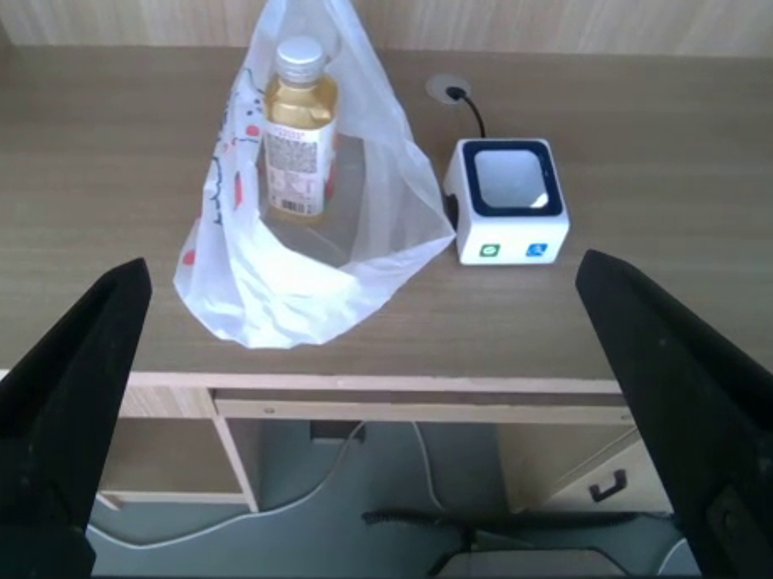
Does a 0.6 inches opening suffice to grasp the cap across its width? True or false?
false
